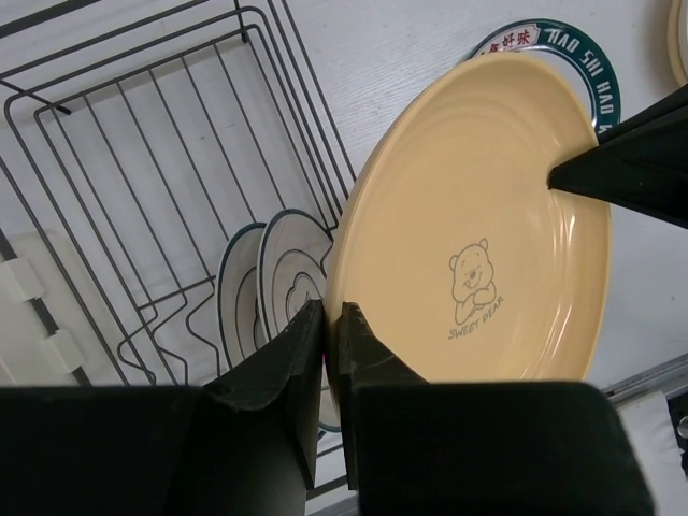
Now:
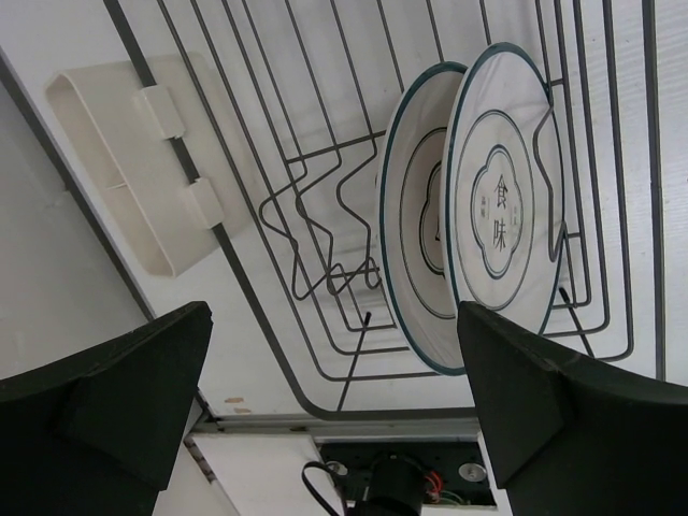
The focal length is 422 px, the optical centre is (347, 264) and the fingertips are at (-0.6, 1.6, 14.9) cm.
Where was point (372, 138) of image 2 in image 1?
[210, 279]
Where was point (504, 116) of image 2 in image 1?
[303, 253]
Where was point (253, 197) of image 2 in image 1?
[110, 342]
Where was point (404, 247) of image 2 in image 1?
[244, 354]
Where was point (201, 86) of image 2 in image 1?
[58, 257]
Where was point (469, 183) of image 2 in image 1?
[282, 299]
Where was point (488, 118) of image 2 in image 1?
[290, 255]
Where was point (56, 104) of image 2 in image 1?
out of view
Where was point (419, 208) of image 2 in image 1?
[251, 323]
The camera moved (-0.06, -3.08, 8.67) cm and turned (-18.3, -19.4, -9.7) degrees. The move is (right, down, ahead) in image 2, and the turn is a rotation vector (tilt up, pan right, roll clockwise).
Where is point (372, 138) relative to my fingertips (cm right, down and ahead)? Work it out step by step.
In image 1: (210, 279)
Lens distortion: small
With the camera's turn undone = (210, 279) rotated by (18.3, 19.4, 9.7) degrees = (366, 131)
Disparity in y = 131 − 138 = -7 px, too small to triangulate
Estimated depth ≈ 32.4 cm
Right of the camera = (x − centre x) × depth / focal length = (372 − 347) × 32.4 / 422 = 1.9 cm
Down from the camera = (y − centre y) × depth / focal length = (138 − 264) × 32.4 / 422 = -9.7 cm
Offset = (right, down, depth) − fingertips = (1.9, -9.7, 32.4) − (-0.6, 1.6, 14.9) = (2.5, -11.3, 17.5) cm
Between the fingers? no
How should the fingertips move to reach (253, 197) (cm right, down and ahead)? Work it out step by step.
In image 1: (110, 342)
Lens distortion: small, but there's too little parallax to triangulate reliably
Estimated depth ≈ 31.1 cm
Right of the camera = (x − centre x) × depth / focal length = (253 − 347) × 31.1 / 422 = -6.9 cm
Down from the camera = (y − centre y) × depth / focal length = (197 − 264) × 31.1 / 422 = -4.9 cm
Offset = (right, down, depth) − fingertips = (-6.9, -4.9, 31.1) − (-0.6, 1.6, 14.9) = (-6.3, -6.5, 16.2) cm
Between the fingers? no
